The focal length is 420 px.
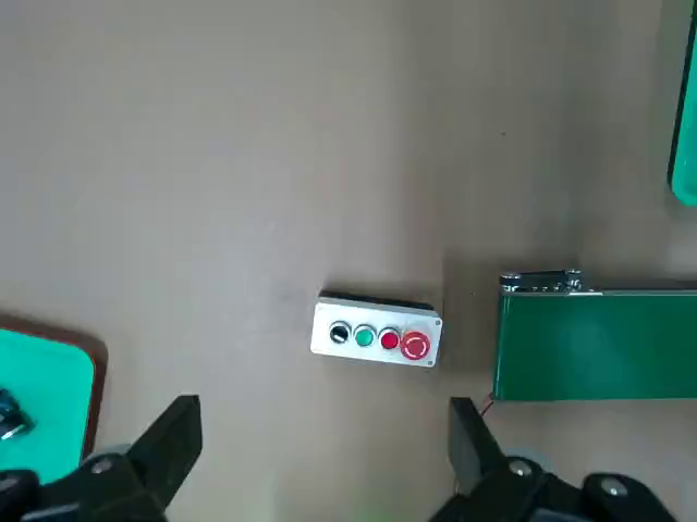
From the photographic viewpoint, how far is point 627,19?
556mm

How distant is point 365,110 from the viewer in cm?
57.4

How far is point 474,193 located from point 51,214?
1.967 feet

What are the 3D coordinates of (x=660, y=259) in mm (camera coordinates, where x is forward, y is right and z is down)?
(618, 458, -11)

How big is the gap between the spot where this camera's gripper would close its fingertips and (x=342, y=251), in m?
0.459

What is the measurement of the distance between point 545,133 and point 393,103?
0.214m

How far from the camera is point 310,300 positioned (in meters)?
0.622

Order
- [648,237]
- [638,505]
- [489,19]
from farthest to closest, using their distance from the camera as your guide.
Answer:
[648,237], [489,19], [638,505]

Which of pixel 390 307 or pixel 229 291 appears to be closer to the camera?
pixel 390 307

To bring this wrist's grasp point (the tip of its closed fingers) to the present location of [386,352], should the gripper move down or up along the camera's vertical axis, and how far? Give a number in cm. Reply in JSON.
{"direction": "down", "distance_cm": 6.3}

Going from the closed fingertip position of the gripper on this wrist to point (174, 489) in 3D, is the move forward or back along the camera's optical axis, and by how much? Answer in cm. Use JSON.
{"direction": "back", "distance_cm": 3.6}

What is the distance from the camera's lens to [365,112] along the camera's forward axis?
574 millimetres

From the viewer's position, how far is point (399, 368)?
0.644 m

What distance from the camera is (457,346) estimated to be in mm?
638

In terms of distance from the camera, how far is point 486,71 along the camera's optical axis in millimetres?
566

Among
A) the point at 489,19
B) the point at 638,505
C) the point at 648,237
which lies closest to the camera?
the point at 638,505

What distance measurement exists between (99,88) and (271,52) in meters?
0.237

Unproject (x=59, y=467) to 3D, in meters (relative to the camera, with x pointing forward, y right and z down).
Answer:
(0.653, -0.454, 0.313)

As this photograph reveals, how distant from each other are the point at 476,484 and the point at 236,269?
0.550 m

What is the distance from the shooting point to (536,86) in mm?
571

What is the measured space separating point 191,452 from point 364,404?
0.545 metres

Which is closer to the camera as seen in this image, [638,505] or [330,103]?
[638,505]

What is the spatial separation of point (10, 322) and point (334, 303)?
19.28 inches

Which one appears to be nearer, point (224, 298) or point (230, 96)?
point (230, 96)

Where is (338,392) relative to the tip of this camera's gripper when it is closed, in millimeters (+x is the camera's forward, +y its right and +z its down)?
(494, -10, 142)

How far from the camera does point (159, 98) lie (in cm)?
56.7

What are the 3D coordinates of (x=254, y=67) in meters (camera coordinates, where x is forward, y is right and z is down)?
(0.562, -0.128, -0.267)
